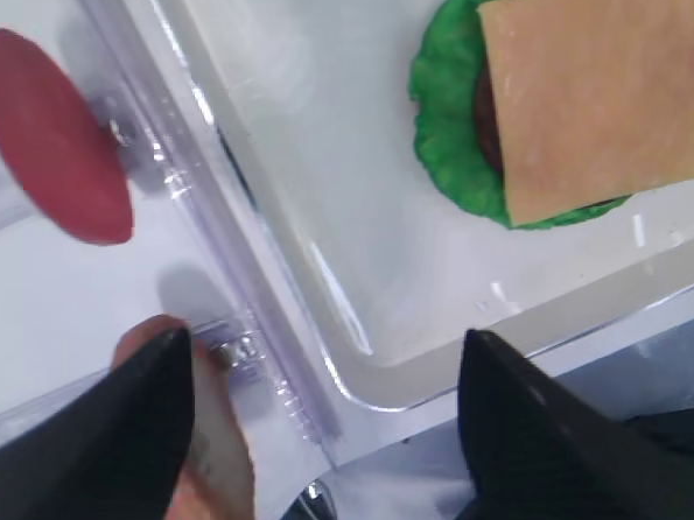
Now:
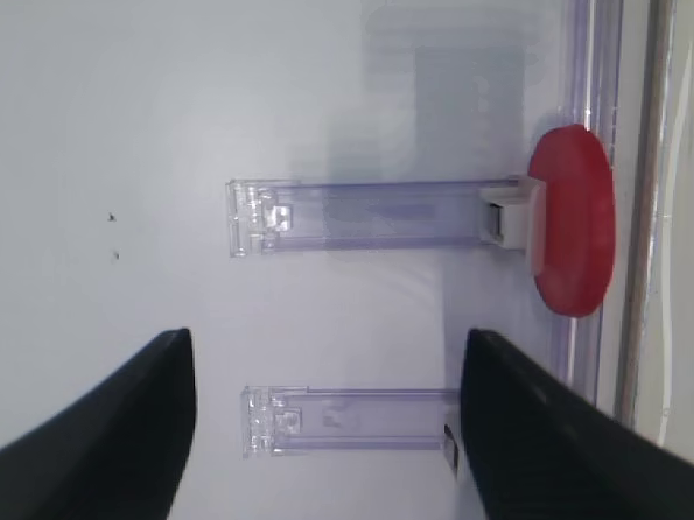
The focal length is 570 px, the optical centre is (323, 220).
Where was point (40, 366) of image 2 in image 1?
out of view
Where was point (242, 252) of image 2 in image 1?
out of view
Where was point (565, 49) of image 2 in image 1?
out of view
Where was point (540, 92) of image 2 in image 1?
[45, 2]
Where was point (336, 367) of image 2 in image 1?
[4, 382]
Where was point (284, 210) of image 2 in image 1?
out of view
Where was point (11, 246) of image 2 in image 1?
out of view
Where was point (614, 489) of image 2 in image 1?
on the gripper
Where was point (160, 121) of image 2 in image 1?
out of view
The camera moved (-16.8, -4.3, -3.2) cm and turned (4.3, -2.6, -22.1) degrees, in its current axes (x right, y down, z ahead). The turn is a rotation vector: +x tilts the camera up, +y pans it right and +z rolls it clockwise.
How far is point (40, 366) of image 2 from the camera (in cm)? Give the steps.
Same point in image 1: out of view, so can't triangulate
Estimated depth ≈ 31.5 cm
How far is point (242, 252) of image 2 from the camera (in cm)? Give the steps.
Same point in image 1: out of view, so can't triangulate
Estimated depth ≈ 29.9 cm
